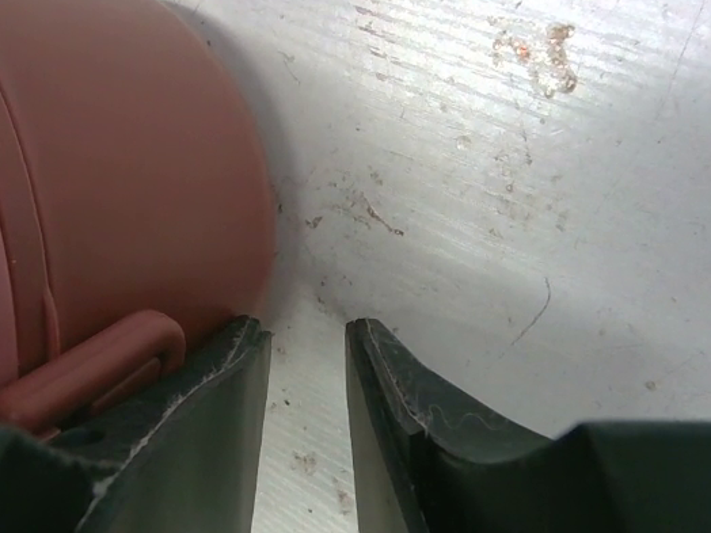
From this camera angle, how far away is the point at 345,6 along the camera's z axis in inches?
6.10

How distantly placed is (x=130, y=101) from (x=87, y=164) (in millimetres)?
19

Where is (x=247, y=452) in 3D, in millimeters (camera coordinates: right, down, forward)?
(-23, 39, 122)

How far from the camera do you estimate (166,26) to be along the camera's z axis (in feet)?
0.450

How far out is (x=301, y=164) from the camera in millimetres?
169

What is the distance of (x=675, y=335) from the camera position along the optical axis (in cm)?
14.2

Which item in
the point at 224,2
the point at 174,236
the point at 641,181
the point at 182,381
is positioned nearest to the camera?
the point at 182,381

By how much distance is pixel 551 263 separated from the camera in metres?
0.149

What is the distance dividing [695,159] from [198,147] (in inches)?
4.31

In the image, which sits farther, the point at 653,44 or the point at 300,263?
the point at 300,263

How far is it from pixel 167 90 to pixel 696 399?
0.140 m

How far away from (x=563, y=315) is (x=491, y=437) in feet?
0.276

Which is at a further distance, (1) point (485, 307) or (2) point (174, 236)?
(1) point (485, 307)

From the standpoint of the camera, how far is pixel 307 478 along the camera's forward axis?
19.0 cm

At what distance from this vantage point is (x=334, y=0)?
6.14 inches

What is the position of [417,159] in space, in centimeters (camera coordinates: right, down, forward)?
(1.6, -2.8, 15.6)

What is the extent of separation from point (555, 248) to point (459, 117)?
0.133 feet

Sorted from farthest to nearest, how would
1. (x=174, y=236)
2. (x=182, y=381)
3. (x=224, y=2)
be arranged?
(x=224, y=2) > (x=174, y=236) > (x=182, y=381)

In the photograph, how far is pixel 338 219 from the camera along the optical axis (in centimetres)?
16.8

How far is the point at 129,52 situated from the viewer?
0.117 metres

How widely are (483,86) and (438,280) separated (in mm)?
51

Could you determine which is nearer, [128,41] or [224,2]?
[128,41]

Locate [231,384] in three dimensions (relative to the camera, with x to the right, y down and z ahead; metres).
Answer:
(-0.021, 0.020, 0.100)
